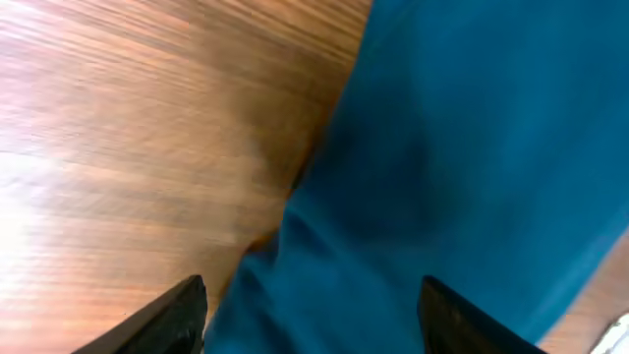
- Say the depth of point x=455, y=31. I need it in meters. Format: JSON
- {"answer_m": 0.130}
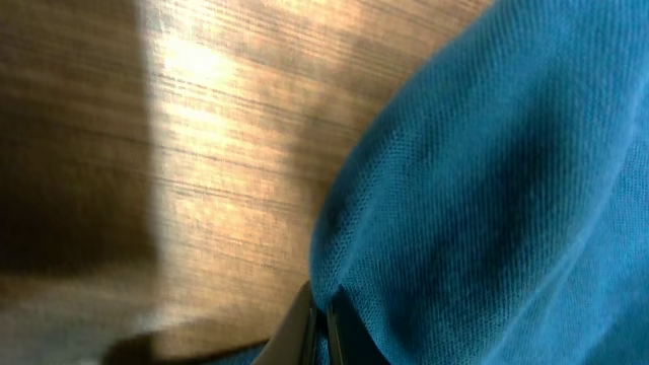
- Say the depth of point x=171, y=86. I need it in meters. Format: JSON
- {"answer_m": 0.077}
